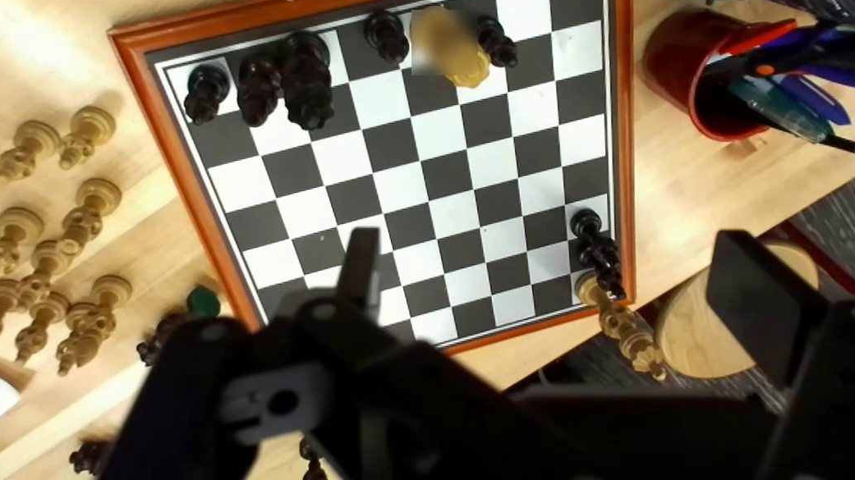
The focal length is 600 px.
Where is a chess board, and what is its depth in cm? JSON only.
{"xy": [463, 169], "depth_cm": 49.4}
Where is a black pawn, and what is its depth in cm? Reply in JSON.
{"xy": [598, 253], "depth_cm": 51.8}
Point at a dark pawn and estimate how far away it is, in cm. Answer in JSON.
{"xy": [383, 27], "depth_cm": 41.4}
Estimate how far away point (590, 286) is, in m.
0.558
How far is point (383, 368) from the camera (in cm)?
9.0
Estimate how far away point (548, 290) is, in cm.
57.7
